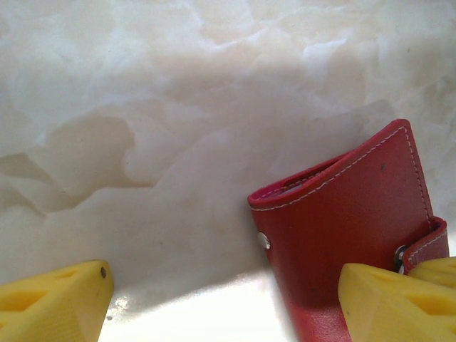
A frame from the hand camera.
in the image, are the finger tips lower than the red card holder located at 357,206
Yes.
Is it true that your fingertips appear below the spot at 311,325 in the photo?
No.
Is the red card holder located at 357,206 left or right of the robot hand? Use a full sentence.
For alignment with the red card holder located at 357,206, the direction of travel is right.
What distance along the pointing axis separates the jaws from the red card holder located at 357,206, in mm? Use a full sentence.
The forward distance from the fingertips along the gripper's pointing direction to the red card holder located at 357,206 is 16 millimetres.
